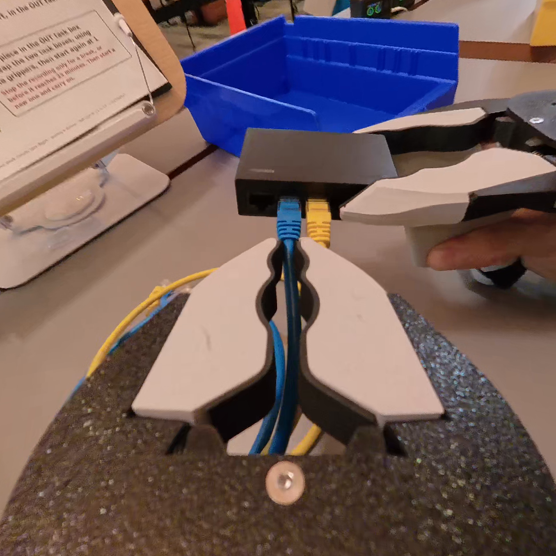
Guess how far point (387,434) is from the lens.
A) 33 millimeters
B) 61 millimeters
=> B)
From this vantage point, how far off is point (22,349)?
A) 292 millimeters
B) 967 millimeters
C) 531 millimeters
=> A)
distance camera point (312,427)
A) 191 millimeters
B) 90 millimeters
=> A)
How much farther off is point (468,30) than point (366,404)?
A) 1876 millimeters
B) 449 millimeters
C) 220 millimeters
D) 918 millimeters
=> B)
Give an estimate of the distance between point (312,427) and point (366,404).
A) 247 millimeters
B) 141 millimeters
=> B)
